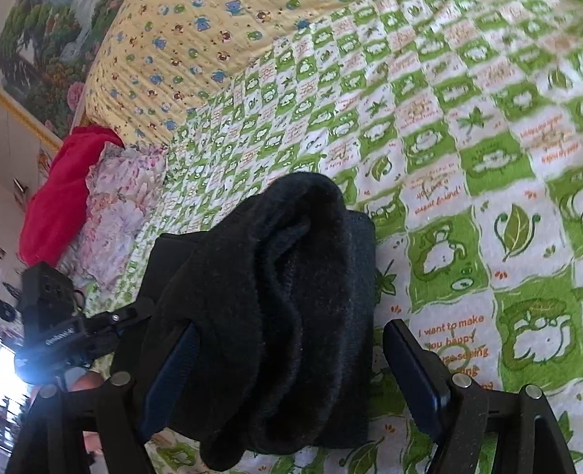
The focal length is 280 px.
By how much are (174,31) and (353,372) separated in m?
0.666

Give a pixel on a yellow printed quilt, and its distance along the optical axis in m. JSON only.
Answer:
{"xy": [221, 25], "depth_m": 0.431}

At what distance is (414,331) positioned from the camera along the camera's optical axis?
0.368 ft

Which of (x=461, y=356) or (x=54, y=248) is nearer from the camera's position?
(x=461, y=356)

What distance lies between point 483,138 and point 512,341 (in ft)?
0.391

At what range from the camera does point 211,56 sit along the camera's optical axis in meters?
0.499

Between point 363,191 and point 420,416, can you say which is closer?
point 420,416

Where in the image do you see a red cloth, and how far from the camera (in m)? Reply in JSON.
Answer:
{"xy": [62, 193], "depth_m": 0.591}

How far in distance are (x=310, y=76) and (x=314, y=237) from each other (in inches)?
14.30

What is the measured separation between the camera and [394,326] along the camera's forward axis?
100 mm

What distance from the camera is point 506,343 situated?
0.076 m

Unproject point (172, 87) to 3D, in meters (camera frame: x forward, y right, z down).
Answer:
(0.571, -0.289, -0.368)

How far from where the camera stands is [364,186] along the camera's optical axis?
0.657ft

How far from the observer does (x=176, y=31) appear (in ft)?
1.454

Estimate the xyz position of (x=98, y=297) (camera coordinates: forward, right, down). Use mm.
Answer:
(615, -524, 160)

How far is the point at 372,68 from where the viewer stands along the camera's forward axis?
0.301 metres

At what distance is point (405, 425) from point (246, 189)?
300 mm

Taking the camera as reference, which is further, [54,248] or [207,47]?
[54,248]

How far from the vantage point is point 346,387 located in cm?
10.5
